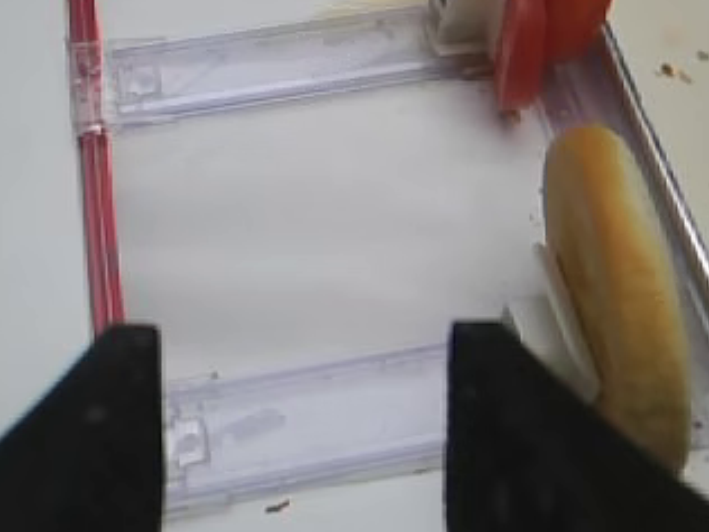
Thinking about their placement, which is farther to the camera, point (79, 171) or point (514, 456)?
point (79, 171)

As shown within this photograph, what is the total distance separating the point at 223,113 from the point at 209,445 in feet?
0.392

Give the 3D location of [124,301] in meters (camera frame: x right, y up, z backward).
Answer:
(-0.074, -0.012, -0.352)

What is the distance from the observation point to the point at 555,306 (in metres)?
0.304

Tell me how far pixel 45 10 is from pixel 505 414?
35.0cm

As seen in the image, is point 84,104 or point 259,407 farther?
point 84,104

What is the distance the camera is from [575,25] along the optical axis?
35.4 cm

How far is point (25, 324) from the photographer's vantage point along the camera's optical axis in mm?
347

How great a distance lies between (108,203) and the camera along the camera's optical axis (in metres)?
0.367

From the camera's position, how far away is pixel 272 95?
1.276 ft

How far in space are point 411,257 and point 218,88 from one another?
9.5cm

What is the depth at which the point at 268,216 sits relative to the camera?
0.368m

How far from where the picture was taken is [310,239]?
364 mm

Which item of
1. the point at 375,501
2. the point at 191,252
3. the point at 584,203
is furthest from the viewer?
the point at 191,252

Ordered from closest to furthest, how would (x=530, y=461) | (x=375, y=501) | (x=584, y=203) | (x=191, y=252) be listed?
1. (x=530, y=461)
2. (x=584, y=203)
3. (x=375, y=501)
4. (x=191, y=252)

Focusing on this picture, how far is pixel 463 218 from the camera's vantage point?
36.8 cm

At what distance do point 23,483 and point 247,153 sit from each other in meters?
0.300

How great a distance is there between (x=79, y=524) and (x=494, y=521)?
40 mm

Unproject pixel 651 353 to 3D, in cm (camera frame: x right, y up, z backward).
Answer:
(6.7, -1.9, -25.8)

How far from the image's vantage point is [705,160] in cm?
37.6

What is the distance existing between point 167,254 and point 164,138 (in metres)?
0.046

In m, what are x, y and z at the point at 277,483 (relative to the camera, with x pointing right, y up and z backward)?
(-0.023, -0.062, -0.326)
